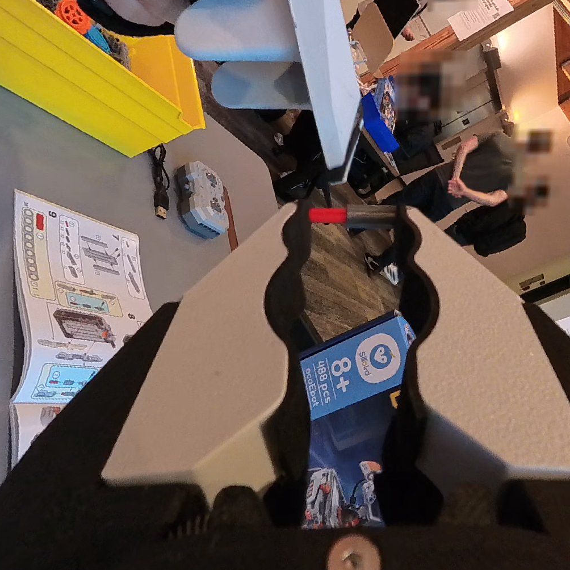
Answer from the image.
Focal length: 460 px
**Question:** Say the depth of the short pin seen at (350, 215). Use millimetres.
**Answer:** 141 millimetres

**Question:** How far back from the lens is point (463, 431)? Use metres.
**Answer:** 0.067 metres

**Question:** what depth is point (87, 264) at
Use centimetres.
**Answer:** 45.2 centimetres

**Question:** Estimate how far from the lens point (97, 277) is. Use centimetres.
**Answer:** 45.2 centimetres

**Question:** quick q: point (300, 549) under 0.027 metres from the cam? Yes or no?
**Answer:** No

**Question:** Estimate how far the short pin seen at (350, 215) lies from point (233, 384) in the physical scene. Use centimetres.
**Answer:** 7.8 centimetres

